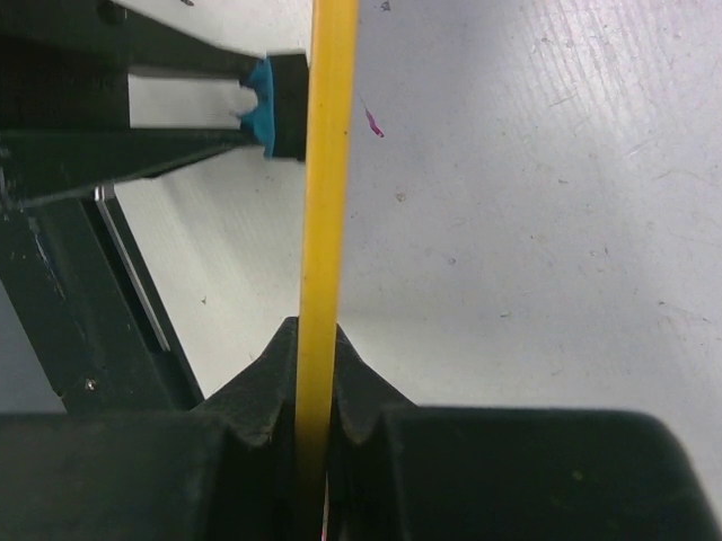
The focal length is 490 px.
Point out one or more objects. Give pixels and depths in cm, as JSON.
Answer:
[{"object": "narrow yellow strip", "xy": [325, 169], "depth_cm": 6.8}]

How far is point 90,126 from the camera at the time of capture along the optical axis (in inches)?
7.00

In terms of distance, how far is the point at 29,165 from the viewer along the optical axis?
0.134m

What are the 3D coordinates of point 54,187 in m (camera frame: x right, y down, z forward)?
(-0.094, -0.026, 0.142)

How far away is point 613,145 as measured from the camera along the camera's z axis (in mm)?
224

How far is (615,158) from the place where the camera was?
0.738 ft

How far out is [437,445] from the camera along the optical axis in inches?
1.33

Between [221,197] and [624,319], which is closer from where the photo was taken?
[624,319]

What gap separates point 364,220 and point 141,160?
13.4cm

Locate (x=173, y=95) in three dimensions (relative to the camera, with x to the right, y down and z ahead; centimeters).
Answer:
(-11.8, -11.0, 29.6)

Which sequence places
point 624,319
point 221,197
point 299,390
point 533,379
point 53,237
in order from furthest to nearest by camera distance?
point 53,237
point 221,197
point 533,379
point 624,319
point 299,390

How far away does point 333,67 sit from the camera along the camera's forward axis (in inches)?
2.56

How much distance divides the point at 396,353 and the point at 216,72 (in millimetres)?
180

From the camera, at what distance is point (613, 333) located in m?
0.244

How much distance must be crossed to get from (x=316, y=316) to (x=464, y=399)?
226 mm

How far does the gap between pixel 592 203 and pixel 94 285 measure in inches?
13.50

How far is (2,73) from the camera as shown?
0.136 metres

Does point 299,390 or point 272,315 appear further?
point 272,315
